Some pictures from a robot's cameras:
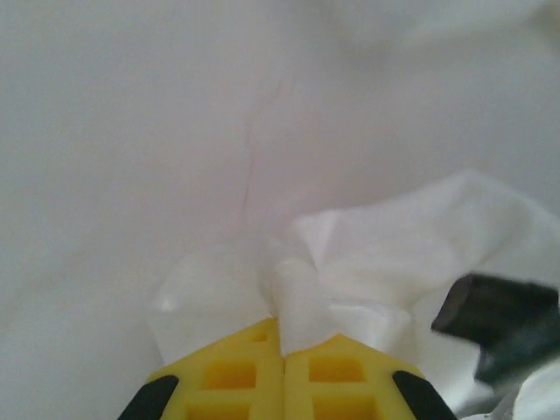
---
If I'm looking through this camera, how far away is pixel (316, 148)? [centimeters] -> 33.7
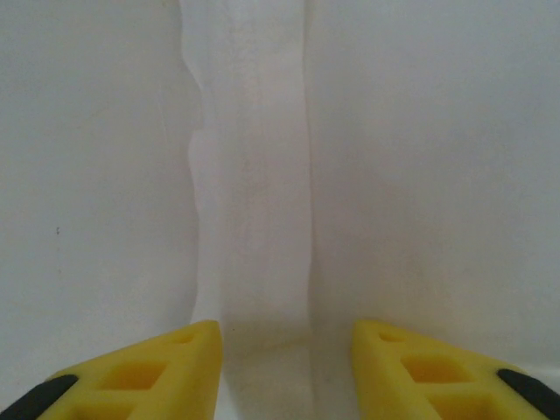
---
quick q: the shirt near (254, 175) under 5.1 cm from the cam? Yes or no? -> no
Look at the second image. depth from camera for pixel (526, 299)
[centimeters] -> 11.2
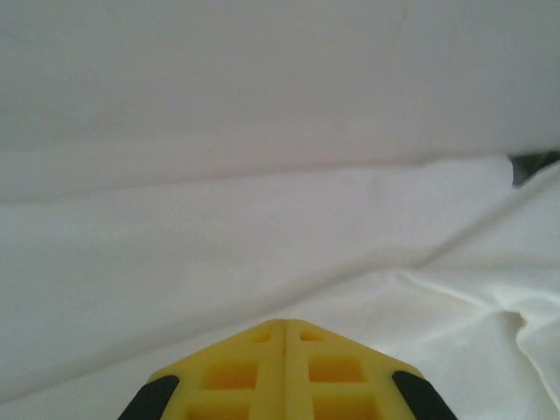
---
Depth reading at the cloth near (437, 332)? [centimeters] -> 19.5
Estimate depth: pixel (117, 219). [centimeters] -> 15.0
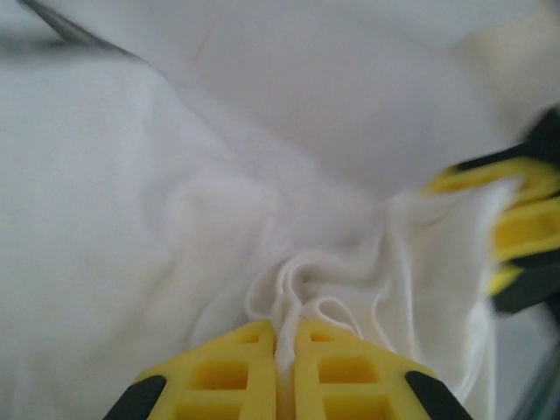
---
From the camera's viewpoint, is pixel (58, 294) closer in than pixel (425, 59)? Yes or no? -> yes
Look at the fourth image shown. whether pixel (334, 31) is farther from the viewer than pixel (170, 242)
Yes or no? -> yes
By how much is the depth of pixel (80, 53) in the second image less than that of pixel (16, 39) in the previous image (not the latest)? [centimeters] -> 2.1
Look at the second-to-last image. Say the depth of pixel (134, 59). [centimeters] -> 15.7
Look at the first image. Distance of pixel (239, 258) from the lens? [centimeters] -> 28.9
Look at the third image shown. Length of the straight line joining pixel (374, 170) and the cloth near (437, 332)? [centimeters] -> 10.0
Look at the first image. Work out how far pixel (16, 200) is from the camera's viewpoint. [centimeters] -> 25.8
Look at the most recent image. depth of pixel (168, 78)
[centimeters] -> 24.0
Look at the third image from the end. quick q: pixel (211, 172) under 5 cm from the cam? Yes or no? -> no
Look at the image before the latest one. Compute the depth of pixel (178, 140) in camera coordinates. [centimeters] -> 16.0
